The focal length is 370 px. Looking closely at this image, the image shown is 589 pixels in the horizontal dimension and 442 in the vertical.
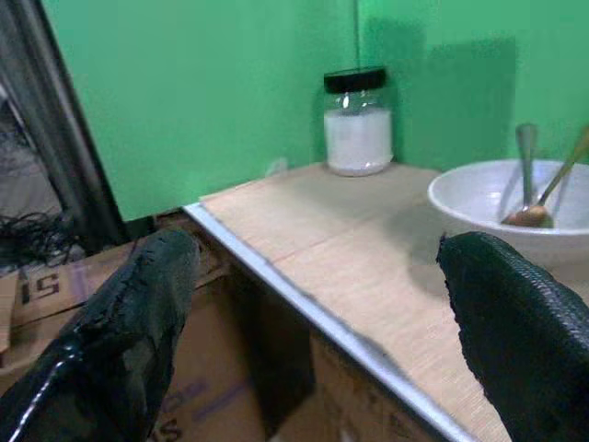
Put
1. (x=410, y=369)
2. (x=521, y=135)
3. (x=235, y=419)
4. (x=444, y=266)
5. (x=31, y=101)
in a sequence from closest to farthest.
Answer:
(x=444, y=266) < (x=410, y=369) < (x=521, y=135) < (x=235, y=419) < (x=31, y=101)

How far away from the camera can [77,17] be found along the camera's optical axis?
0.46 m

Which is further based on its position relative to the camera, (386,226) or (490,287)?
(386,226)

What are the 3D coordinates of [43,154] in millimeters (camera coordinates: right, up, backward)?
(-769, 193, -1139)

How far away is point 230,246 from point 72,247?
775 millimetres

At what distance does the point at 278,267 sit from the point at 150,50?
0.36m

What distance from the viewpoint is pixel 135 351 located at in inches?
2.50

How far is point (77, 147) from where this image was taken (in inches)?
46.35

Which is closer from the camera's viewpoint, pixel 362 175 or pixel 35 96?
pixel 362 175

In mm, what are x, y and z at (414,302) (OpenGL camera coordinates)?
(94, -67, -290)

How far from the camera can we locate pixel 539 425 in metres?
0.07

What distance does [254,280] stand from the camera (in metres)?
0.37

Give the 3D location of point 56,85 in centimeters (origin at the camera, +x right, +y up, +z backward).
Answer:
(-71.3, 39.6, -111.2)

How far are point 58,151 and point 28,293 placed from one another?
561 millimetres

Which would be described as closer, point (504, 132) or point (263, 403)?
point (504, 132)

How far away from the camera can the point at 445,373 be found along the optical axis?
229 millimetres

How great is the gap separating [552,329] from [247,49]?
0.57 meters

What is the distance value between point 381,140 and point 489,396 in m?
0.52

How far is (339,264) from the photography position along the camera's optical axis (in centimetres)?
35.6

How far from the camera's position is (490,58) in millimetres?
430

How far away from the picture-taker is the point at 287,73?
584 mm

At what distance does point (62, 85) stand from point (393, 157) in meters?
1.05

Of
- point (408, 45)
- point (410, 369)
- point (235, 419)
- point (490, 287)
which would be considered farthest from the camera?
point (235, 419)
